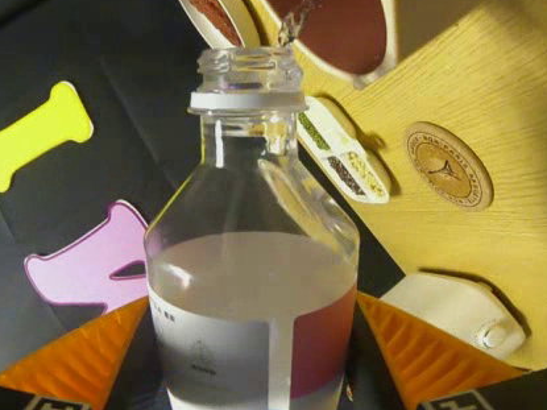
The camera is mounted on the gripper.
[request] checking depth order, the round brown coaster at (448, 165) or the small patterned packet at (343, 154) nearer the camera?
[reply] the round brown coaster
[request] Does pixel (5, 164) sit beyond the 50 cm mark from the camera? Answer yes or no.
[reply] yes
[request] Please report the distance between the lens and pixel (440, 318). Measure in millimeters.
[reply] approximately 400 mm
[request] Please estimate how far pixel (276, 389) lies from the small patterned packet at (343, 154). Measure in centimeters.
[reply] approximately 38.0 cm
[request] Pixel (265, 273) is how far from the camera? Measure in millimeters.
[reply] approximately 105 mm
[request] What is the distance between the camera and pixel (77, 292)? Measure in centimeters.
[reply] approximately 75.4 cm
